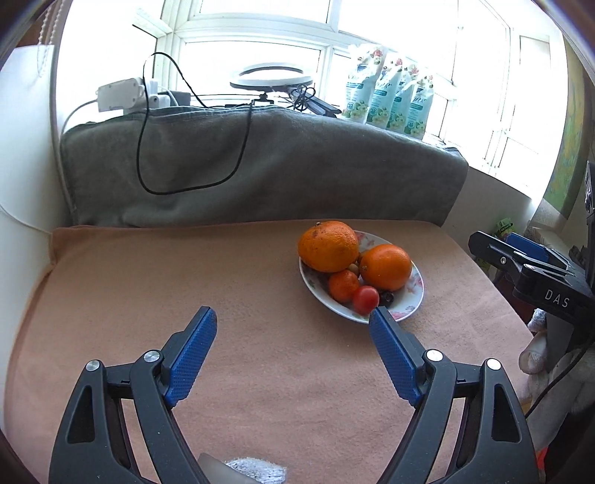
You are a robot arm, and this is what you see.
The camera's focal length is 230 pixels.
The difference in camera distance, the spot at pixel column 202, row 95 minus the spot at pixel column 266, row 219, is 0.45m.
Seen from the camera, the spot at pixel column 186, row 181 lies at a depth of 0.30m.
Of the spot at pixel column 328, row 175 and the spot at pixel column 146, row 133, the one in front from the camera's view is the spot at pixel column 146, row 133.
With the spot at pixel column 455, row 327 set to zero depth, the spot at pixel column 262, row 219 sits at 0.11m.
The real-world distance between the spot at pixel column 186, row 181 and the spot at pixel column 202, row 95 is approximately 0.83m.
